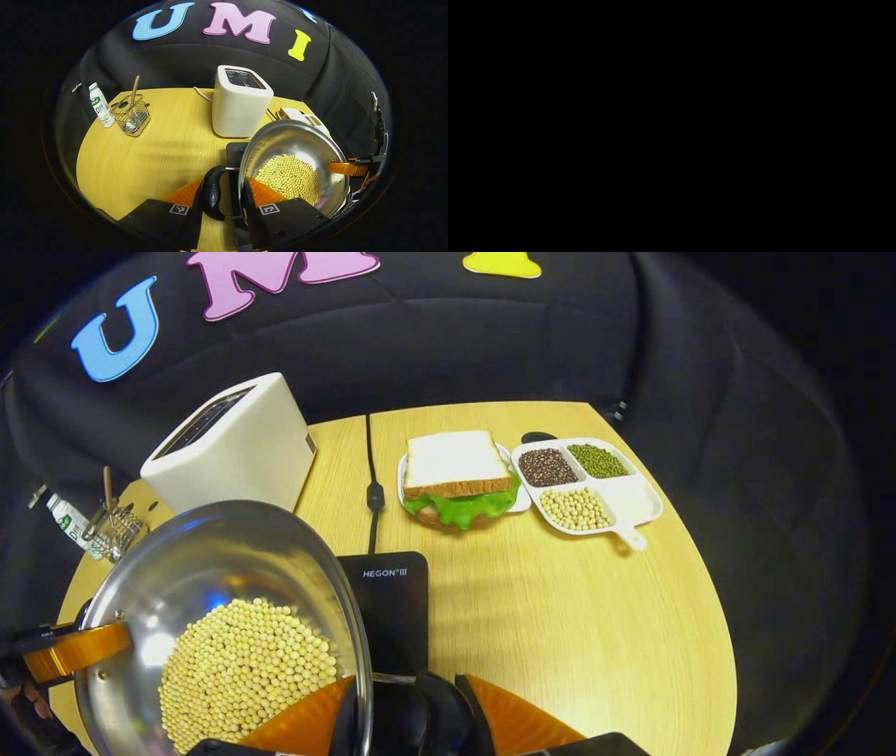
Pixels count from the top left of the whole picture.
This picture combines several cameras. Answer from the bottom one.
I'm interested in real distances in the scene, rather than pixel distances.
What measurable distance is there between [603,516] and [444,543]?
16.1cm

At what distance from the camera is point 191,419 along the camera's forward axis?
0.272m

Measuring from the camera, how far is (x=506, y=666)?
0.631 feet

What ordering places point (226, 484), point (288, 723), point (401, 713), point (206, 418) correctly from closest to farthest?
point (288, 723), point (401, 713), point (226, 484), point (206, 418)

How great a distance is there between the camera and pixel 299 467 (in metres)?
0.372

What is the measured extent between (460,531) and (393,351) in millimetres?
465

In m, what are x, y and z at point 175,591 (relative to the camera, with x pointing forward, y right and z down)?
(0.170, -0.223, 0.073)

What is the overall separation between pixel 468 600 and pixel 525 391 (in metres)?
0.585

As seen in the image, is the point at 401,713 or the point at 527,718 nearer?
the point at 527,718

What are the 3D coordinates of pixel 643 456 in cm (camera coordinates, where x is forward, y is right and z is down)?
(68.7, 52.1, -16.1)

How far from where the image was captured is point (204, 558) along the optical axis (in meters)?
0.180

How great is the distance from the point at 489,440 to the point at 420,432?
146 mm

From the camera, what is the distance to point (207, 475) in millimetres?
217

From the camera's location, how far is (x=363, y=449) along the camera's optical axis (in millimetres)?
435

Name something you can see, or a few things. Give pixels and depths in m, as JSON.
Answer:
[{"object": "flat black induction cooktop", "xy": [392, 602], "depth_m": 0.195}]

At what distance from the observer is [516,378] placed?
620mm

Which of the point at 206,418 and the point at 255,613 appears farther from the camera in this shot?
the point at 206,418

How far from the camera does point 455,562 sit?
0.268 metres
